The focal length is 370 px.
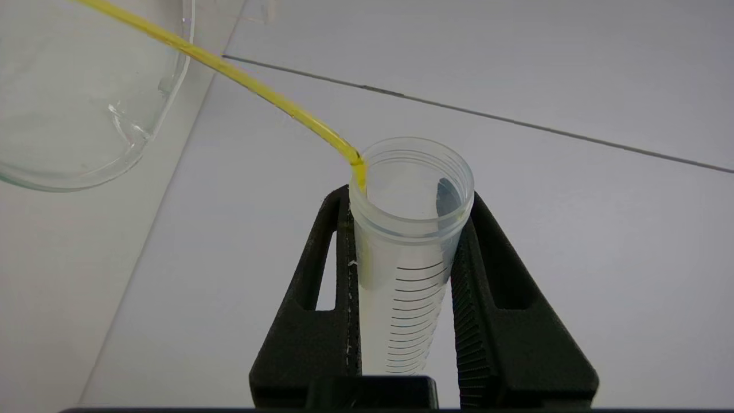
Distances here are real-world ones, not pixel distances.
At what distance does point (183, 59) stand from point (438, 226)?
291mm

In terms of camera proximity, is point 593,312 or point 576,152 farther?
point 576,152

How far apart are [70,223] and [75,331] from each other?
0.078m

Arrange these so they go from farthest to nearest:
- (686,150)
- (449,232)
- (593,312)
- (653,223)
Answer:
1. (686,150)
2. (653,223)
3. (593,312)
4. (449,232)

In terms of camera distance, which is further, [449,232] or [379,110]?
[379,110]

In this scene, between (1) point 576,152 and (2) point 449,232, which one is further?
(1) point 576,152

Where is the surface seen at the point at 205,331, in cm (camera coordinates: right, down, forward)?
(-13.2, 9.6, 29.9)

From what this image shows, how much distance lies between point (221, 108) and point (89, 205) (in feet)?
0.553

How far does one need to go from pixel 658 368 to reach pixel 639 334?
3.1cm

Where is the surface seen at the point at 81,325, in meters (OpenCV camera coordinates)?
(-0.196, 0.078, 0.252)

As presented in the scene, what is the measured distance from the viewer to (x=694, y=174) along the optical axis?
0.402 metres

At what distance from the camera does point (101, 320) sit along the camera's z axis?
0.895 feet

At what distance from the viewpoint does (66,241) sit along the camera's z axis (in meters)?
0.222

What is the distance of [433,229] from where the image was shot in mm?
135

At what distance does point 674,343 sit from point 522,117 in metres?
0.259

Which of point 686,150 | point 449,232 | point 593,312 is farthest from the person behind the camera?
point 686,150

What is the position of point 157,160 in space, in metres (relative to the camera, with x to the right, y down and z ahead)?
(-0.175, -0.042, 0.307)

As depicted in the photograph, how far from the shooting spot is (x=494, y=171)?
1.242ft

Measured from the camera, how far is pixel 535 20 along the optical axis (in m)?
0.449

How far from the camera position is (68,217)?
220 mm

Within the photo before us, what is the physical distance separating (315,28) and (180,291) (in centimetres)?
30.7

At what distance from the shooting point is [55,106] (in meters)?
0.194

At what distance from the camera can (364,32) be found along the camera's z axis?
16.56 inches
